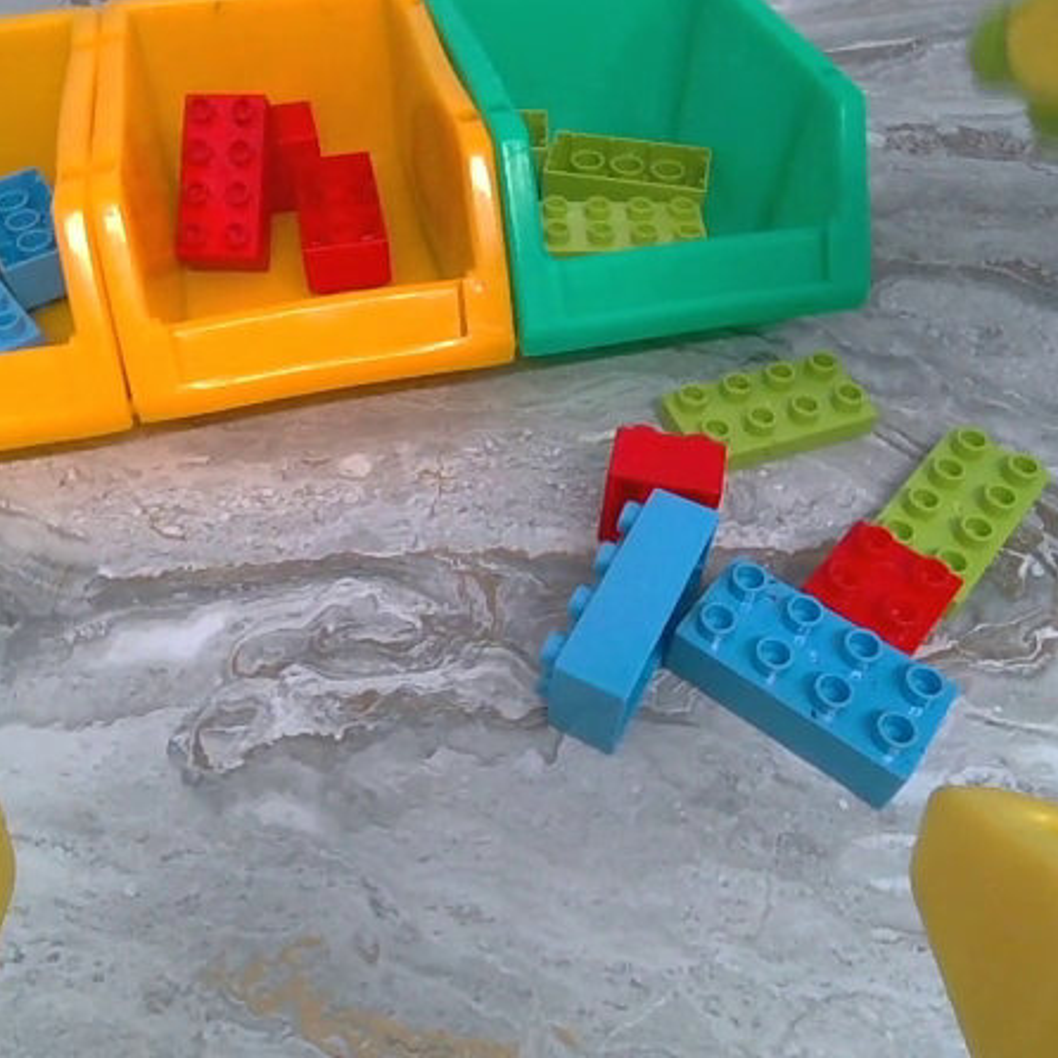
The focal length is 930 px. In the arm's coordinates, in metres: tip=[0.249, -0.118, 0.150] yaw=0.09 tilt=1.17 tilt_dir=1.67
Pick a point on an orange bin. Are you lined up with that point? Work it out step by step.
Orange bin: pixel (214, 340)
Where the gripper would land if lowered straight down: below the image
Gap right in the image ≈ -0.076 m
Gap up in the image ≈ 0.187 m
Image right, in the arm's axes = (cos(yaw), sin(yaw)) = (cos(0.09), sin(0.09)) = (0.996, 0.090)
Image up, in the arm's axes = (-sin(yaw), cos(yaw)) = (-0.090, 0.996)
Move = gap right · image right + gap up · image up = -0.076 · (0.996, 0.090) + 0.187 · (-0.090, 0.996) = (-0.093, 0.179) m
Goal = tip + move = (0.249, -0.118) + (-0.093, 0.179) = (0.156, 0.061) m
Length of the move = √((-0.093)² + 0.179²) = 0.202 m
Lined up (within 0.02 m)? 0.202 ≥ 0.02, so no
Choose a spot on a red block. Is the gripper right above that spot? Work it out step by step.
Red block: pixel (890, 589)
Where the gripper would land if lowered straight down: below the image
Gap right in the image ≈ 0.114 m
Gap up in the image ≈ 0.111 m
Image right, in the arm's axes = (cos(yaw), sin(yaw)) = (cos(0.09), sin(0.09)) = (0.996, 0.090)
Image up, in the arm's axes = (-sin(yaw), cos(yaw)) = (-0.090, 0.996)
Move = gap right · image right + gap up · image up = 0.114 · (0.996, 0.090) + 0.111 · (-0.090, 0.996) = (0.104, 0.121) m
Goal = tip + move = (0.249, -0.118) + (0.104, 0.121) = (0.353, 0.003) m
Length of the move = √(0.104² + 0.121²) = 0.160 m
Lined up (within 0.02 m)? 0.160 ≥ 0.02, so no
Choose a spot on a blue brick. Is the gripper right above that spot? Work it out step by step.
Blue brick: pixel (757, 644)
Where the gripper would land if lowered straight down: below the image
Gap right in the image ≈ 0.074 m
Gap up in the image ≈ 0.092 m
Image right, in the arm's axes = (cos(yaw), sin(yaw)) = (cos(0.09), sin(0.09)) = (0.996, 0.090)
Image up, in the arm's axes = (-sin(yaw), cos(yaw)) = (-0.090, 0.996)
Move = gap right · image right + gap up · image up = 0.074 · (0.996, 0.090) + 0.092 · (-0.090, 0.996) = (0.065, 0.098) m
Goal = tip + move = (0.249, -0.118) + (0.065, 0.098) = (0.314, -0.020) m
Length of the move = √(0.065² + 0.098²) = 0.118 m
Lined up (within 0.02 m)? 0.118 ≥ 0.02, so no
